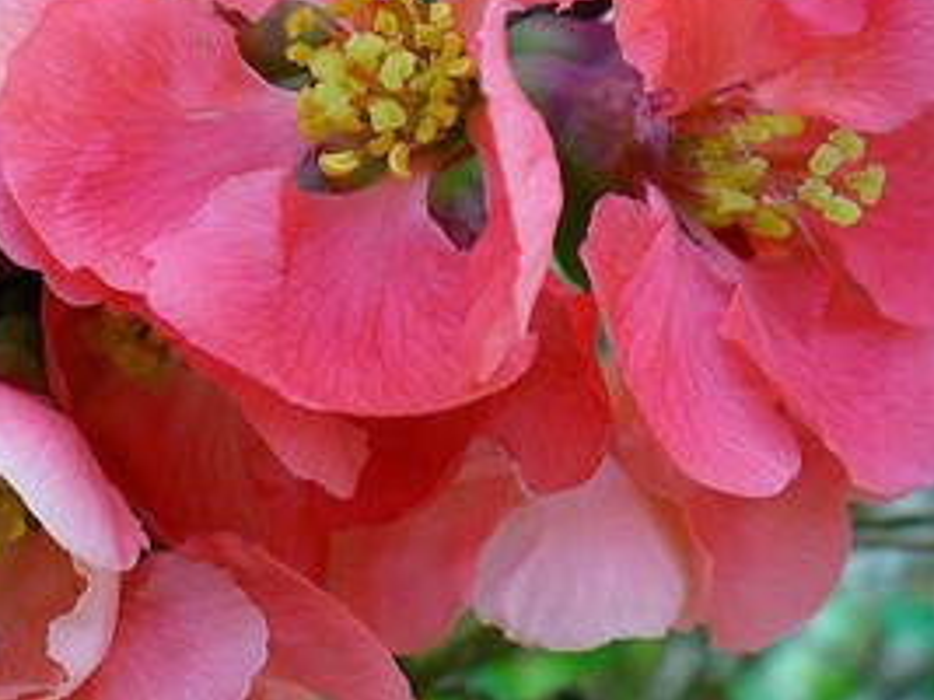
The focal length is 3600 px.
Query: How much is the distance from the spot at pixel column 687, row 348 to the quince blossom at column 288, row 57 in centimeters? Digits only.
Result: 2.8
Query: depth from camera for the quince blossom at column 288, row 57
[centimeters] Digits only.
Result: 20.2
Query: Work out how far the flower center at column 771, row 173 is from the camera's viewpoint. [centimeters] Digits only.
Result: 20.3
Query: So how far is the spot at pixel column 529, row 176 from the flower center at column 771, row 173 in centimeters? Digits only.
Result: 2.9
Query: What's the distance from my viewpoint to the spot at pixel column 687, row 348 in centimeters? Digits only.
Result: 19.3
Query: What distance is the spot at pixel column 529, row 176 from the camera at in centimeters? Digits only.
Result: 17.9
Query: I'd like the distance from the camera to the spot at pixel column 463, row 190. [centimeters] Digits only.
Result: 19.9
